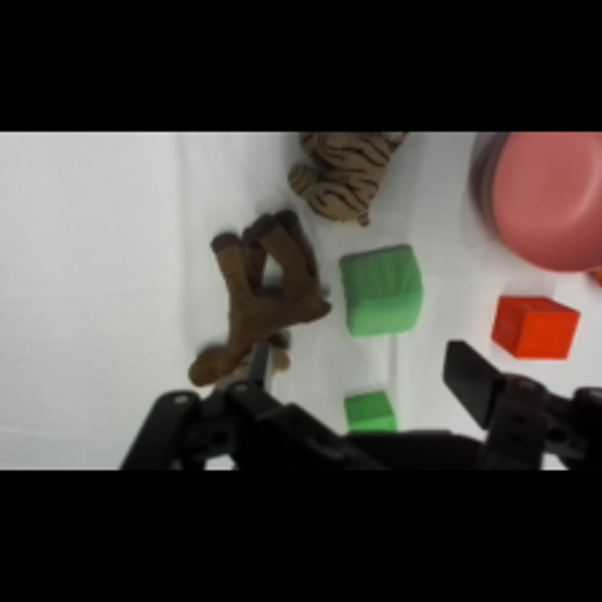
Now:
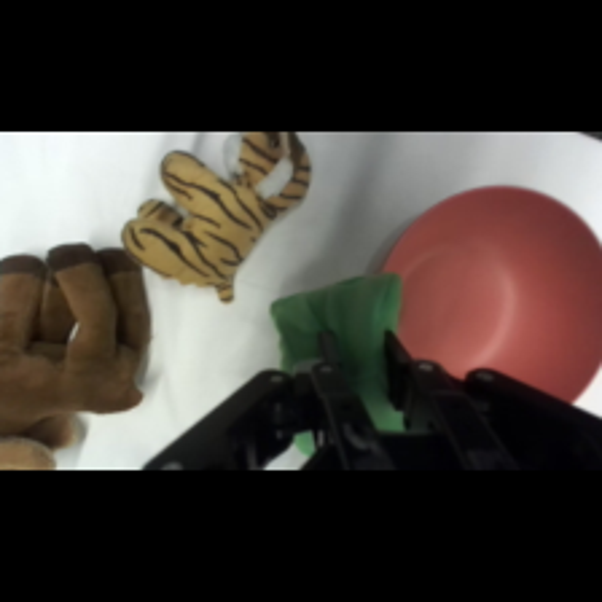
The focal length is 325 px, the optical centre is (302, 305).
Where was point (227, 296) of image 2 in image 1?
[365, 222]
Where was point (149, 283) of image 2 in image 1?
[305, 229]
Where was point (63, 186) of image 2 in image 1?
[228, 177]
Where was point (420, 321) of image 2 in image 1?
[519, 196]
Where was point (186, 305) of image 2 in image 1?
[335, 237]
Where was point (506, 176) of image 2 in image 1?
out of view
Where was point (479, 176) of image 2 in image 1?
out of view
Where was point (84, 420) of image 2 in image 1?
[287, 332]
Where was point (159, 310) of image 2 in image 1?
[317, 246]
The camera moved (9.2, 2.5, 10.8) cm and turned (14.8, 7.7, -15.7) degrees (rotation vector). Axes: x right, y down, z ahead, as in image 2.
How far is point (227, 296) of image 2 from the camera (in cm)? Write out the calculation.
In image 1: (365, 222)
Lens distortion: small
With the camera's turn undone = (365, 222) rotated by (-14.8, -7.7, 15.7) degrees = (328, 321)
Disparity in x = 328 - 227 = 101 px
Pixels from centre = 328 - 302 = 26 px
Depth = (focal length * move right - pixels from centre * move ahead) / disparity = (325 * 9.2 - 26 * 10.8) / 101 = (2990 - 280.8) / 101 = 2709.2 / 101 = 26.8 cm
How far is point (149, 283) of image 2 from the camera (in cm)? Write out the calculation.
In image 1: (305, 229)
Lens distortion: small
With the camera's turn undone = (305, 229) rotated by (-14.8, -7.7, 15.7) degrees = (271, 311)
Disparity in x = 271 - 149 = 122 px
Pixels from centre = 271 - 302 = -31 px
Depth = (focal length * move right - pixels from centre * move ahead) / disparity = (325 * 9.2 - (-31) * 10.8) / 122 = (2990 - (-334.8)) / 122 = 3324.8 / 122 = 27.3 cm
